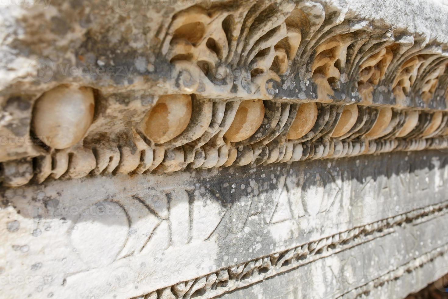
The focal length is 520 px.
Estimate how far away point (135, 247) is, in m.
0.55
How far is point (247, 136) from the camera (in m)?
0.59
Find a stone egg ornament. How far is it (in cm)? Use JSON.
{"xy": [63, 115], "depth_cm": 42.9}
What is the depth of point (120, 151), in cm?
49.7
